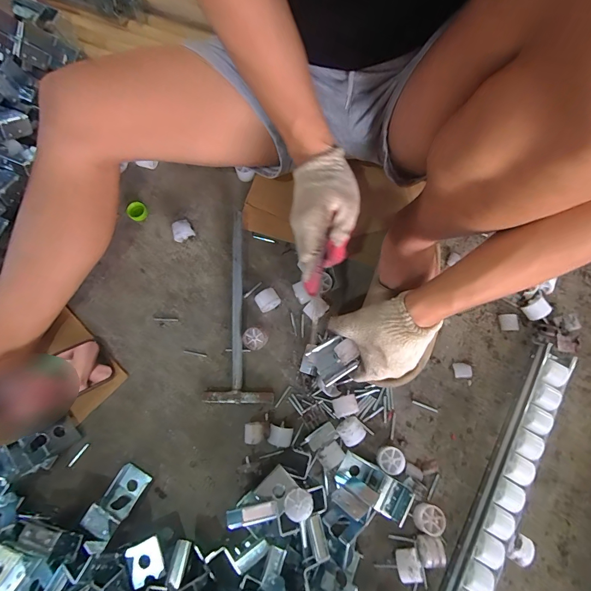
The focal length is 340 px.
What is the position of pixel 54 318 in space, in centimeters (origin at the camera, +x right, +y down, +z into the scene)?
(-36.5, 3.4, 51.2)

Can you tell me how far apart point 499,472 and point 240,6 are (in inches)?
24.39

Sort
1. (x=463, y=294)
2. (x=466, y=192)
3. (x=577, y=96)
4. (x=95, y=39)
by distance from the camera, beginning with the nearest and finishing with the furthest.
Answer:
1. (x=577, y=96)
2. (x=466, y=192)
3. (x=463, y=294)
4. (x=95, y=39)

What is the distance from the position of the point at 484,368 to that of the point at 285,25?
52.0 centimetres

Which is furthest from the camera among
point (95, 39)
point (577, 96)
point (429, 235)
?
point (95, 39)

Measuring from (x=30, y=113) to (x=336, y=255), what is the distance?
0.528 metres

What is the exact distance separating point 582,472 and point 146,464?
625mm

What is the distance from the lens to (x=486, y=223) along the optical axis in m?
0.306

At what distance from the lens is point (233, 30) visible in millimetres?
322

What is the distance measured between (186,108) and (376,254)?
0.348 meters

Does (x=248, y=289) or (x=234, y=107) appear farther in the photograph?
(x=248, y=289)

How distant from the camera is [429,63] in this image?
0.286 meters

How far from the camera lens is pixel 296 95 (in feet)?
1.190

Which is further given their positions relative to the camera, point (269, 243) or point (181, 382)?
point (269, 243)

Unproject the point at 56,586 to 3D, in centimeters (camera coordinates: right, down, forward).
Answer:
(-27.6, 33.7, 39.0)

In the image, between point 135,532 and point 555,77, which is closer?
point 555,77

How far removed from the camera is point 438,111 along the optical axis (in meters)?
0.281

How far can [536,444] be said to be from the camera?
45.9cm

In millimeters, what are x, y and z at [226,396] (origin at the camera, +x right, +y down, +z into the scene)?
(-101, 148, 495)

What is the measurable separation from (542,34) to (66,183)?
1.629ft

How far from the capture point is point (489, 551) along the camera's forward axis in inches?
16.48

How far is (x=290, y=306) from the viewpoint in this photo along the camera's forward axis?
1.782ft

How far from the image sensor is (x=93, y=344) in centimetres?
51.6
